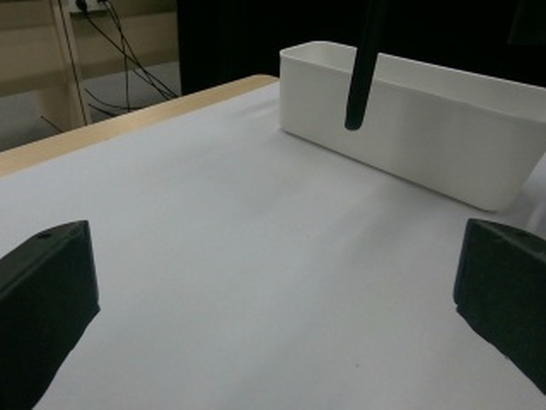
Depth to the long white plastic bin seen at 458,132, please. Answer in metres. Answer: 0.322 m
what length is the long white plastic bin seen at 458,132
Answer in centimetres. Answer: 25.6 cm
